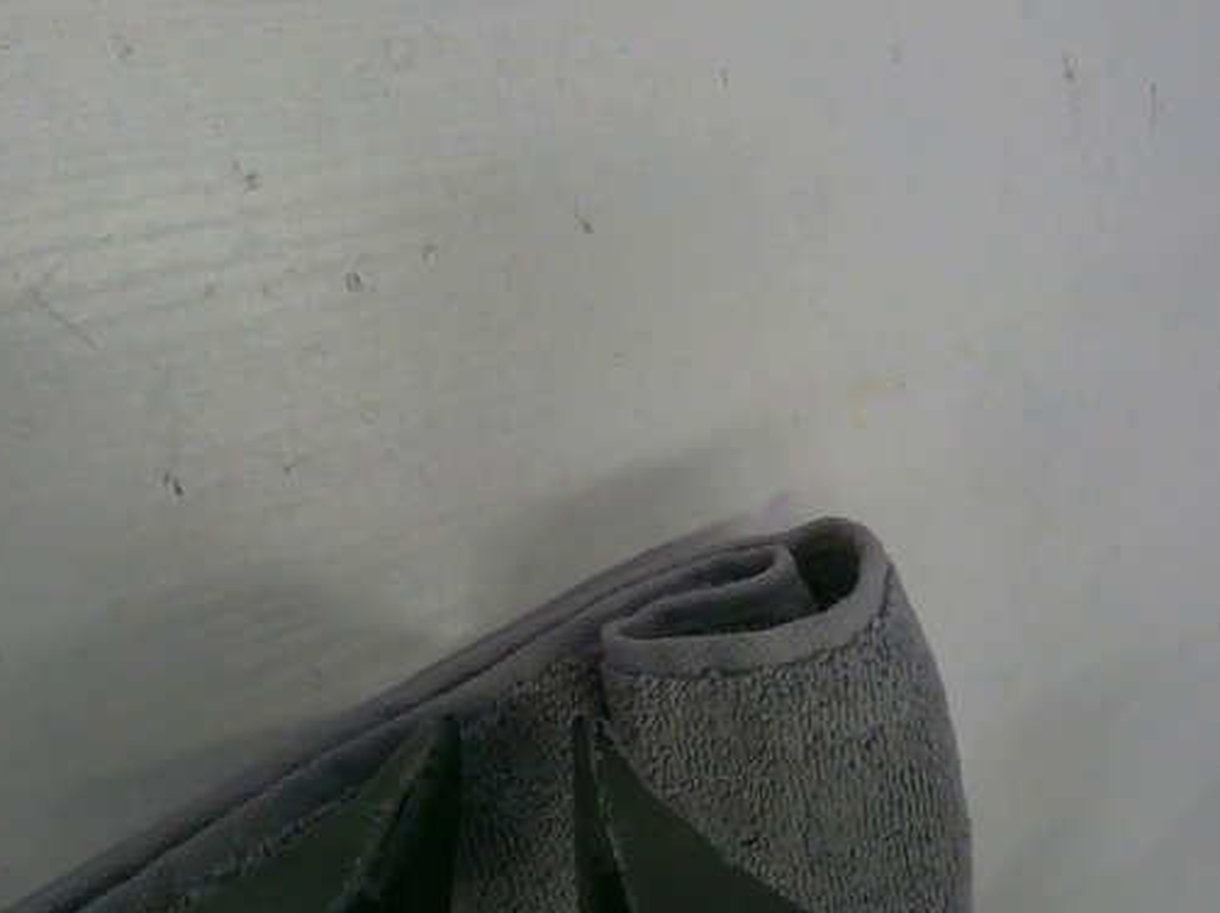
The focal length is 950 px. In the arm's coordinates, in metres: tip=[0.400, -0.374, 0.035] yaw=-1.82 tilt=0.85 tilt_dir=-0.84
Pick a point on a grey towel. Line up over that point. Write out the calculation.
Grey towel: pixel (763, 675)
Going straight down, the gripper lands at: (465, 699)
Gap right in the picture ≈ 0.043 m
Gap up in the picture ≈ 0.004 m
Picture right, in the arm's axes = (cos(yaw), sin(yaw)) = (cos(-1.82), sin(-1.82)) = (-0.247, -0.969)
Picture up, in the arm's axes = (-sin(yaw), cos(yaw)) = (0.969, -0.247)
Move = gap right * picture right + gap up * picture up = 0.043 * (-0.247, -0.969) + 0.004 * (0.969, -0.247) = (-0.007, -0.043) m
Goal = tip + move = (0.400, -0.374) + (-0.007, -0.043) = (0.393, -0.417) m
Length of the move = sqrt((-0.007)^2 + (-0.043)^2) = 0.044 m
Lined up to begin with (within 0.02 m)? 0.044 >= 0.02, so no
